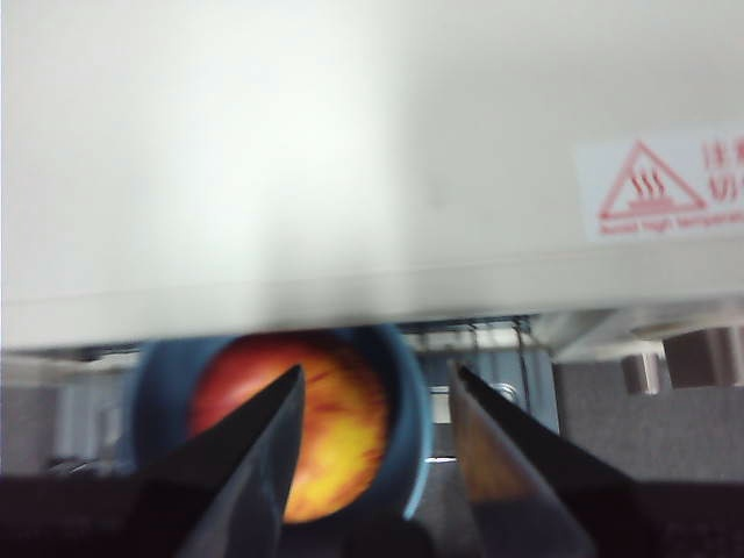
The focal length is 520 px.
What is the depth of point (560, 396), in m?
0.30
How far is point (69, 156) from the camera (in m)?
0.14
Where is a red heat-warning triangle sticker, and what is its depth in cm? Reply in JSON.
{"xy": [658, 184], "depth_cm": 11.1}
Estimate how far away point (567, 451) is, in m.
0.09
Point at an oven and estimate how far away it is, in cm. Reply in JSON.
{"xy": [291, 151], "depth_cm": 13.0}
